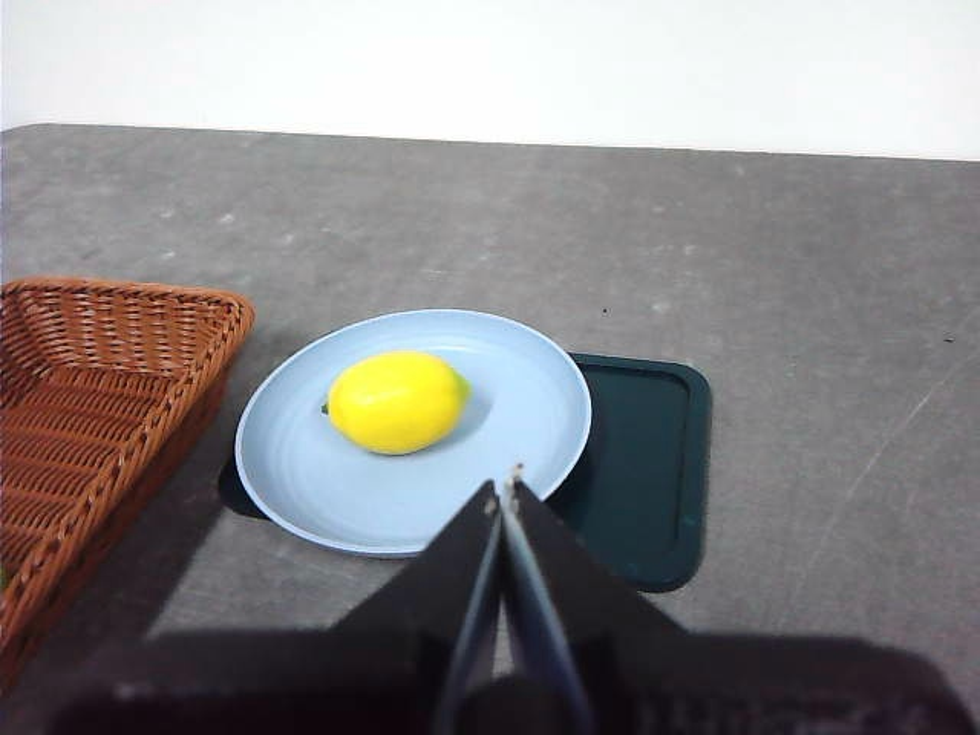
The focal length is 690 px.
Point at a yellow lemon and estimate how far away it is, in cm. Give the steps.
Pixel: (395, 401)
Endpoints: (355, 443), (439, 358)
Size in pixels = √((439 − 355)² + (443 − 358)²) = 120 px
True size ≈ 6.5 cm
Depth = focal length × true size ÷ size in pixels = 690 × 6.5 ÷ 120 = 37.4 cm
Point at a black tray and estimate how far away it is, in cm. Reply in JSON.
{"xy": [643, 461], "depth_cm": 38.9}
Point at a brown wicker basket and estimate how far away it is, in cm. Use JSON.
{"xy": [92, 385], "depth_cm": 46.2}
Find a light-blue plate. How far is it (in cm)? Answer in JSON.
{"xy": [529, 401], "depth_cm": 41.9}
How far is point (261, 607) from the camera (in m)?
0.34
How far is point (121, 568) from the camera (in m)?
0.36
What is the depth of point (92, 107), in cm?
86.9
